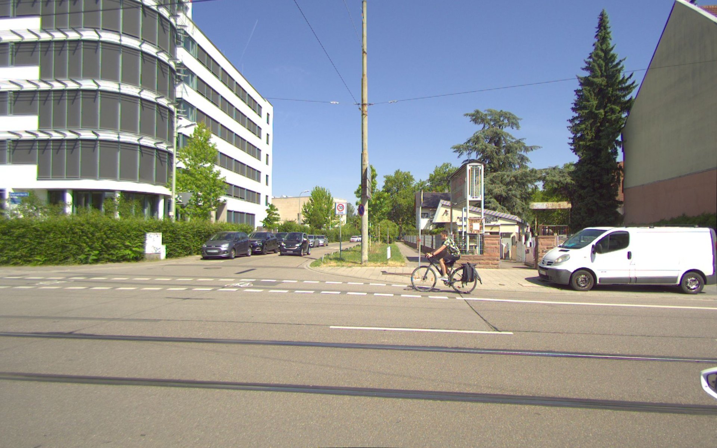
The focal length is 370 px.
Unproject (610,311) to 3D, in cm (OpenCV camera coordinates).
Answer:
(522, 171, 769)

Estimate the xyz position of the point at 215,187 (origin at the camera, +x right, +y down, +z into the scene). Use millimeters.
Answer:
(-10329, -2687, 26085)

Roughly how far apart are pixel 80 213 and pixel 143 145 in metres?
10.2

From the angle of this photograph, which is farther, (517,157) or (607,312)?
(517,157)

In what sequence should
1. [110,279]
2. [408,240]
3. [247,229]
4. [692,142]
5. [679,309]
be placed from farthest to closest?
[408,240]
[247,229]
[692,142]
[110,279]
[679,309]

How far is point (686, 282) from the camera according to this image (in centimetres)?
1082

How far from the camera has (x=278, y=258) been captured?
1967 cm

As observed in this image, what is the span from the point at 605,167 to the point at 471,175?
20085mm

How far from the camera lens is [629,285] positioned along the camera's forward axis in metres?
12.1

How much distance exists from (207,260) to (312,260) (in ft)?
16.7

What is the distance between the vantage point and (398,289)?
10.3 metres

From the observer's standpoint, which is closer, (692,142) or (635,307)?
(635,307)

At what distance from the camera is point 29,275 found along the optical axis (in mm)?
12034

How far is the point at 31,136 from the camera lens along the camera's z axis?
2373 cm

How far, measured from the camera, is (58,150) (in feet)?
77.5

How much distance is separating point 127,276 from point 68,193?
16.6 metres

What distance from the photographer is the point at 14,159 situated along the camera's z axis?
23.9 metres

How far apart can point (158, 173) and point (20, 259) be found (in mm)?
12043

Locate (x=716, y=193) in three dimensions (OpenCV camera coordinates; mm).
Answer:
(19536, -1769, 20216)

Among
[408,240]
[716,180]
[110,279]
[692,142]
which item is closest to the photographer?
[110,279]

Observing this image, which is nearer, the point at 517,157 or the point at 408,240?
the point at 408,240

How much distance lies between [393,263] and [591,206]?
22600 millimetres

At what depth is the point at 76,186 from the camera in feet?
79.3
